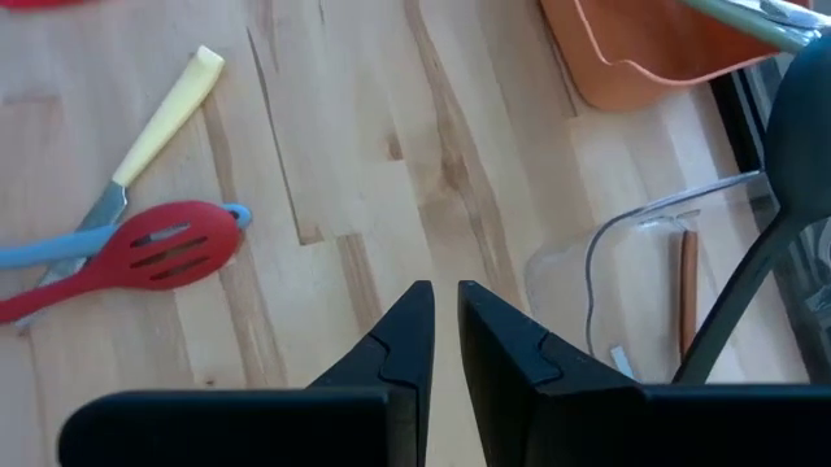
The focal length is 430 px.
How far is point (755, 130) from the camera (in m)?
0.338
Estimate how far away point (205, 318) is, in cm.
28.2
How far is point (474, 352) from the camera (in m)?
0.091
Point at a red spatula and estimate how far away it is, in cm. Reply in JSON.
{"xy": [172, 245], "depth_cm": 26.4}
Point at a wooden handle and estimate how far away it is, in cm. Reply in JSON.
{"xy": [691, 238], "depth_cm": 32.7}
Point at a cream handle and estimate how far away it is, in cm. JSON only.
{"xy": [200, 75], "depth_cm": 28.9}
